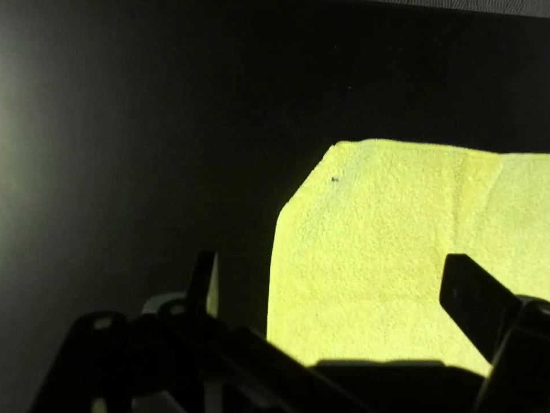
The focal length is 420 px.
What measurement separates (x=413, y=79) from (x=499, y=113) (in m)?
0.089

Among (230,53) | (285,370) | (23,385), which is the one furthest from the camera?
(23,385)

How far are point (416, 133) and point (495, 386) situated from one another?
332 mm

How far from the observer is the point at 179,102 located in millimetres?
350

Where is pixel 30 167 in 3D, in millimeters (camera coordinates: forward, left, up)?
(351, 210, 33)

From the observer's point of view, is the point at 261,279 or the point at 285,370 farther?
the point at 261,279

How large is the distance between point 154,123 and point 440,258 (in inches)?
11.97

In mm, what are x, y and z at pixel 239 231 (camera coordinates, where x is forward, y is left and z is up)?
(396, 34, -24)

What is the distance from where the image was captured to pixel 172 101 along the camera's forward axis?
0.349m

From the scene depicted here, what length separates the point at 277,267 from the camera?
413mm

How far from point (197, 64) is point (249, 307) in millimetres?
236

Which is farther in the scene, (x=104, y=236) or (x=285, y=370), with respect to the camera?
(x=104, y=236)

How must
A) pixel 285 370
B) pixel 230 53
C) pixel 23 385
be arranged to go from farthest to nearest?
1. pixel 23 385
2. pixel 230 53
3. pixel 285 370

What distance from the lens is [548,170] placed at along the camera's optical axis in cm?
41.2

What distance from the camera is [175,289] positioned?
1.338 ft

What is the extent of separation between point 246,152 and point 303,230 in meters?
0.093

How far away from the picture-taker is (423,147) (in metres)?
0.390

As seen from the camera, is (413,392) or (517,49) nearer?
(413,392)

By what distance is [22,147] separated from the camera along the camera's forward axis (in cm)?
34.5

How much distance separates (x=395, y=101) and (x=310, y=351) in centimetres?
26.7

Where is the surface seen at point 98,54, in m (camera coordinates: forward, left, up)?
(0.329, 0.141, 0.121)

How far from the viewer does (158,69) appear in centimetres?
33.9

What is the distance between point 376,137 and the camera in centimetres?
38.2
